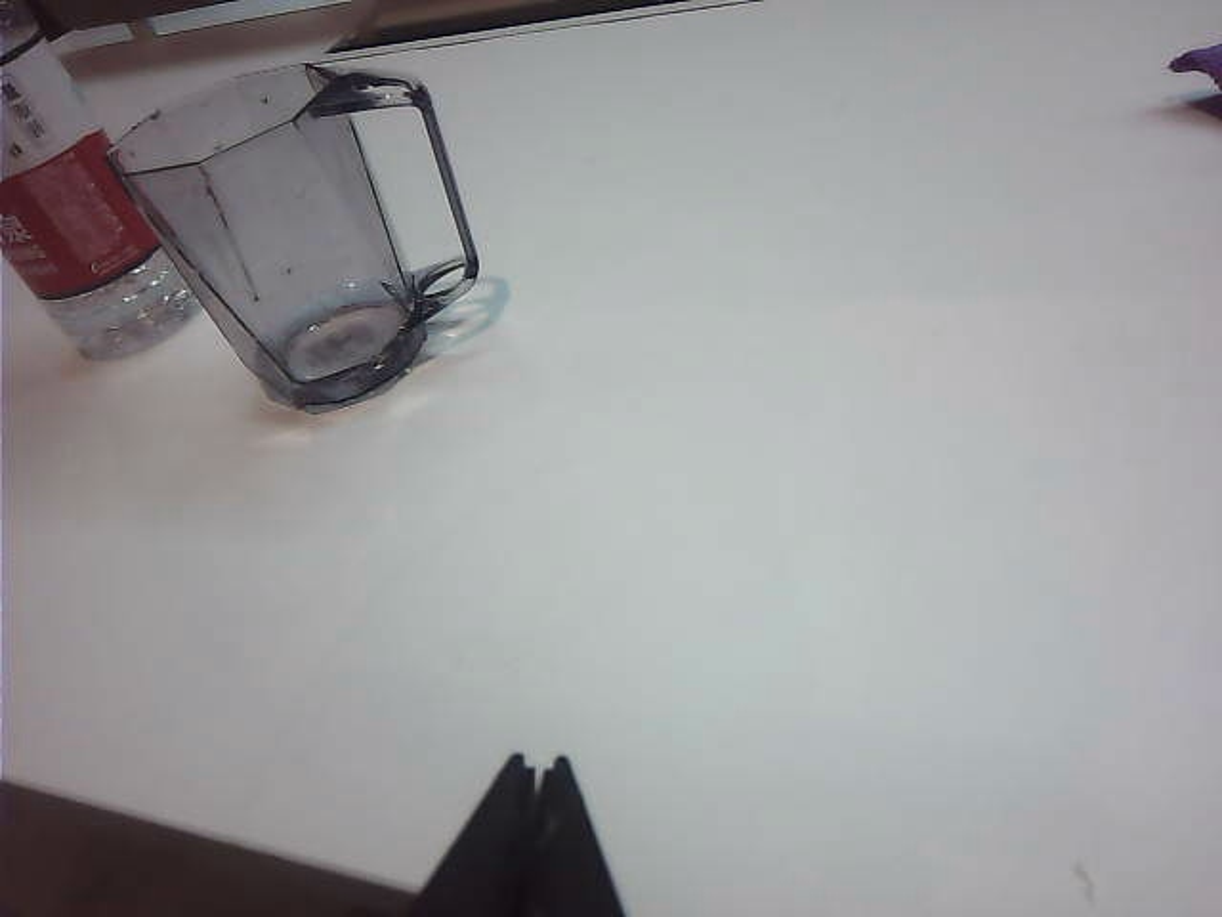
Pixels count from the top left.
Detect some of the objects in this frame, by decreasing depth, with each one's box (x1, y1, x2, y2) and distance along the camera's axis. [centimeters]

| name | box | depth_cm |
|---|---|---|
| plastic water bottle | [0, 0, 199, 359] | 36.5 |
| transparent gray plastic mug | [111, 65, 477, 411] | 27.3 |

